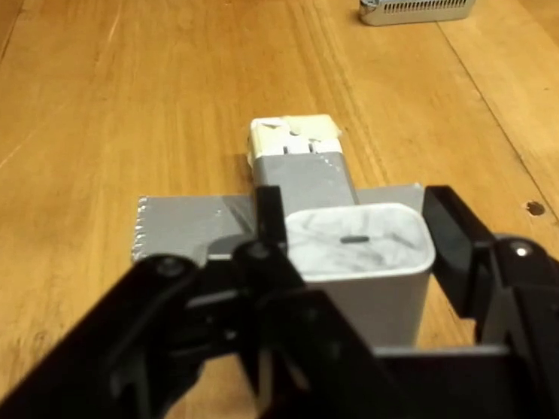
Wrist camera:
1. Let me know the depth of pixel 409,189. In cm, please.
29.8 centimeters, roughly.
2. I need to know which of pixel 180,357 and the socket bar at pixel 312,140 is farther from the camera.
That's the socket bar at pixel 312,140.
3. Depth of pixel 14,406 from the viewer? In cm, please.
Estimated at 8.0 centimeters.
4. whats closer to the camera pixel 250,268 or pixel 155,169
It looks like pixel 250,268 is nearer.
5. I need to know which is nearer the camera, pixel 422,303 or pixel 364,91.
Should be pixel 422,303.
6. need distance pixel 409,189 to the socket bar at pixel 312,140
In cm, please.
I'd say 6.1 centimeters.
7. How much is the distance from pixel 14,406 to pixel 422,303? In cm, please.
It comes to 12.0 centimeters.
